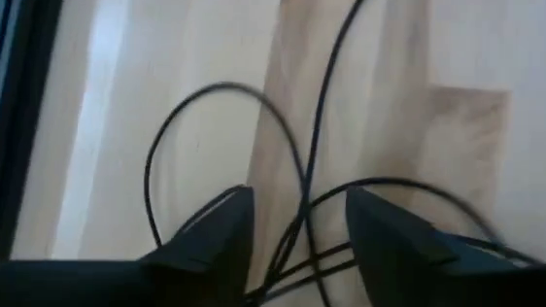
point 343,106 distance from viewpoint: 12.1 centimetres.
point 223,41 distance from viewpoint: 14.2 centimetres.
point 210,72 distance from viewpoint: 14.3 centimetres.
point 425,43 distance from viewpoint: 11.4 centimetres.
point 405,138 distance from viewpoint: 11.3 centimetres.
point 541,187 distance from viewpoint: 9.9 centimetres.
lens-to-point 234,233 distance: 7.3 centimetres.
